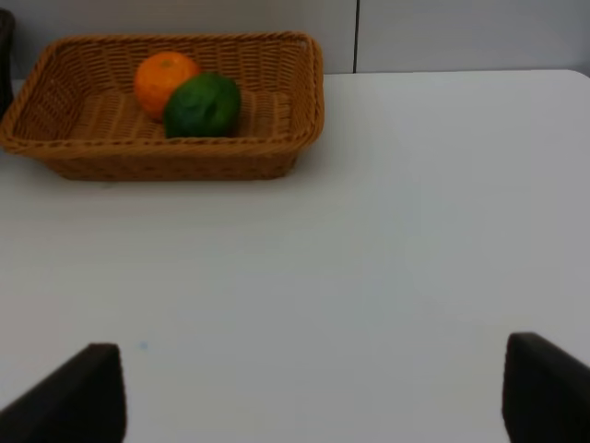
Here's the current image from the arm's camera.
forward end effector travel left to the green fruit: 42.7 cm
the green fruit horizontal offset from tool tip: left: 7.6 cm
